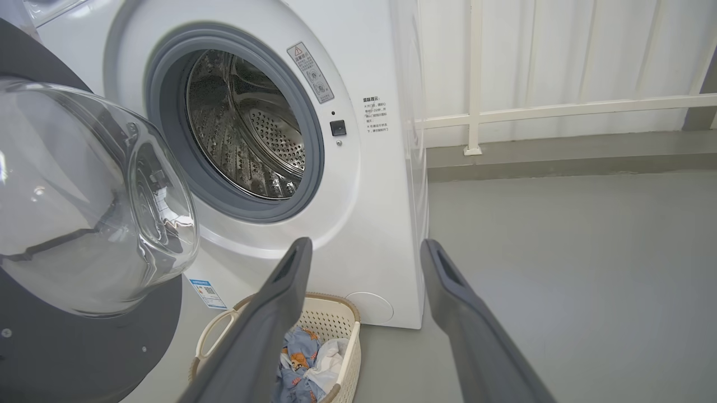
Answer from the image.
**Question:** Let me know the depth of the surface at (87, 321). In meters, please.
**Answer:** ~0.256 m.

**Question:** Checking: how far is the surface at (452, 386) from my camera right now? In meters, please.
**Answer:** ~0.469 m.

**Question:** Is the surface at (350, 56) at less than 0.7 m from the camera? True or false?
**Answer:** True.

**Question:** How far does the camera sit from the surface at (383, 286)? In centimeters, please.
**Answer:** ~51.7 cm.

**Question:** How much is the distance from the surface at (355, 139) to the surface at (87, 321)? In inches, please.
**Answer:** ~14.3 in.

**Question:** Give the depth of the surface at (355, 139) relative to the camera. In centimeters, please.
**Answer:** ~39.6 cm.

